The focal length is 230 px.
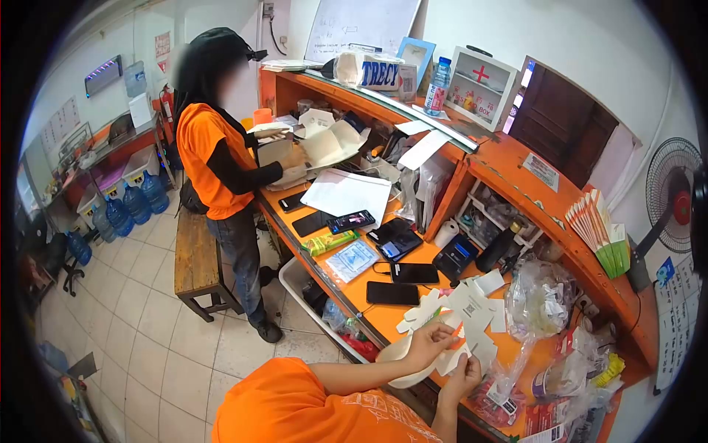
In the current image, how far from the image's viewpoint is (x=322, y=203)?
0.846 meters

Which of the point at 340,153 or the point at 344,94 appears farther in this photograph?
the point at 340,153

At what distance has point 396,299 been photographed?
63.7 cm

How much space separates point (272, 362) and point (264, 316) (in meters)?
1.028

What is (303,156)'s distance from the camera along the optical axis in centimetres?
88.2

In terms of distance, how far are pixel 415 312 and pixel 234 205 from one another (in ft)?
2.399

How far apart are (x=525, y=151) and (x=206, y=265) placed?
5.132 feet

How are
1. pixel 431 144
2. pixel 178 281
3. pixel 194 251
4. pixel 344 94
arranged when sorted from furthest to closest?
pixel 194 251 > pixel 178 281 > pixel 344 94 > pixel 431 144

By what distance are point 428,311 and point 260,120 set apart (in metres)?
1.309

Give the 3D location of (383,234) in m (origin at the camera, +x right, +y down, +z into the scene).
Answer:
(0.076, 0.043, 0.819)

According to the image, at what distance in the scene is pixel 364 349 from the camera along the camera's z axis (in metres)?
0.969

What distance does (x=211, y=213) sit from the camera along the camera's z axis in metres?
0.747

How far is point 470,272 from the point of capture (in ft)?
2.440

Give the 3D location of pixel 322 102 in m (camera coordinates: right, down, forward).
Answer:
(-0.276, -0.841, 1.419)

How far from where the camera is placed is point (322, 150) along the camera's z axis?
0.961 meters

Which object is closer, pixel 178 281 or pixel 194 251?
pixel 178 281

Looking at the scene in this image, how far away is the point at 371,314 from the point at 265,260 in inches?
46.81

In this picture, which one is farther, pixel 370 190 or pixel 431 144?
pixel 370 190

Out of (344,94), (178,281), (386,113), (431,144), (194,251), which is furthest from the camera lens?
(194,251)

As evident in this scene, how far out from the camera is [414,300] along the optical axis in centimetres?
64.1

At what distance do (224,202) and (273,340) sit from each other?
35.58 inches

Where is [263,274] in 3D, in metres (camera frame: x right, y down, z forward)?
(-0.676, 0.357, 1.429)

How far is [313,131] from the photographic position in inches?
48.44
